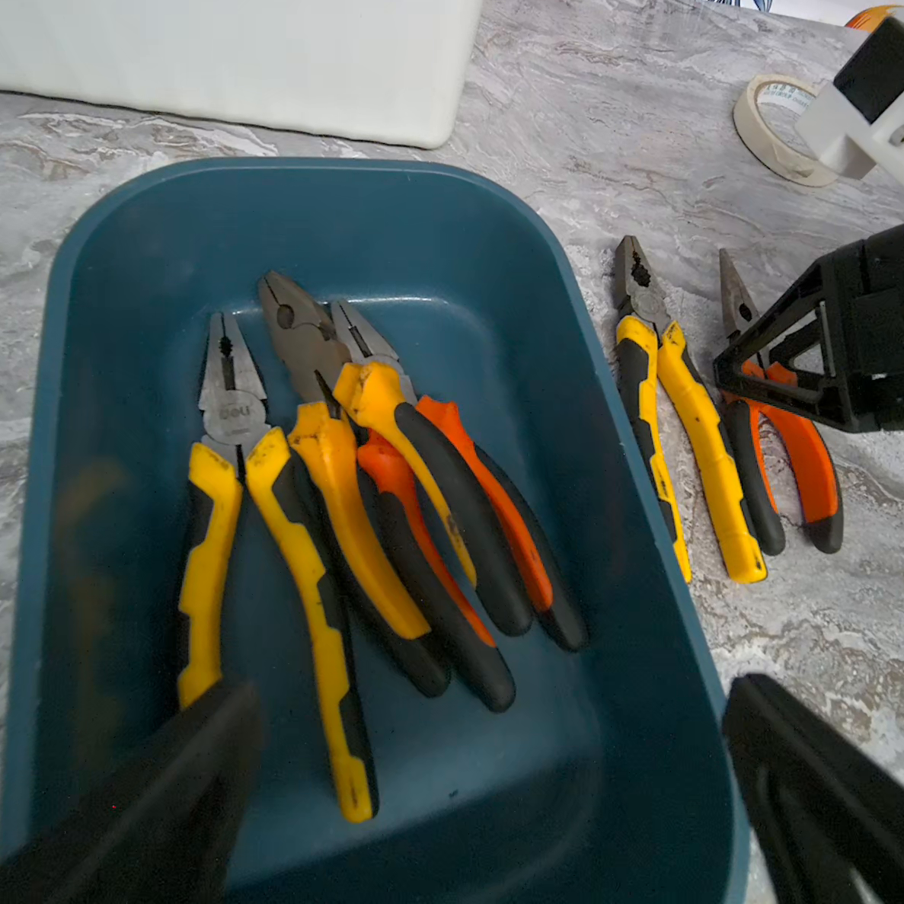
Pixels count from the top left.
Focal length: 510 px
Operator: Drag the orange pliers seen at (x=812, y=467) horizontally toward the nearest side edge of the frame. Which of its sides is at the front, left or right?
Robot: right
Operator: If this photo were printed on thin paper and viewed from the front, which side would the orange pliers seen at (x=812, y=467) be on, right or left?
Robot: right
